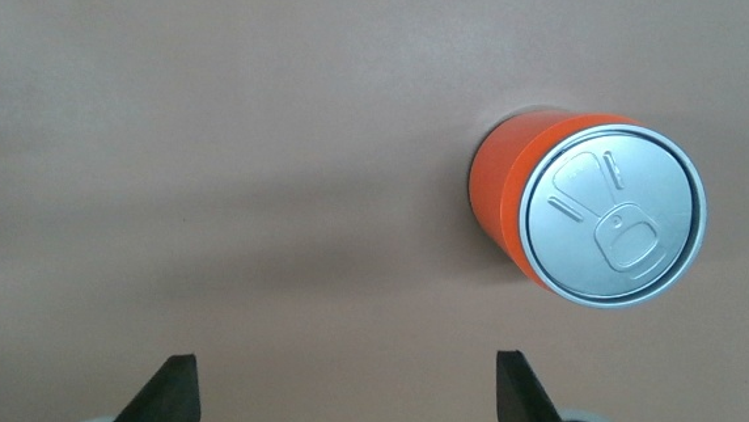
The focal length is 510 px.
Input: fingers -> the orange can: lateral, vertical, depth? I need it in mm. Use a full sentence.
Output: To bring the fingertips to the orange can, the gripper must move 195 mm right, 7 mm up and 272 mm forward.
